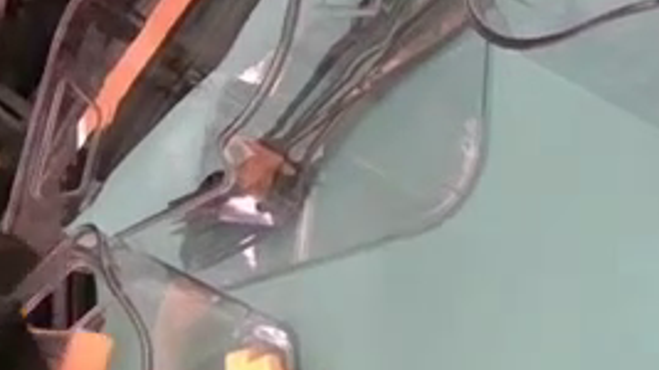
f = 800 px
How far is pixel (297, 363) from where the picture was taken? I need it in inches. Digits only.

14.3

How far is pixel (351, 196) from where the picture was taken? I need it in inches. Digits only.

14.8

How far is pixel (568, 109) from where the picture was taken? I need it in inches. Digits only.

11.7

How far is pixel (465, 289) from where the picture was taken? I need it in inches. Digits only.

11.9

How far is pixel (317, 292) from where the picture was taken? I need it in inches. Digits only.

14.7

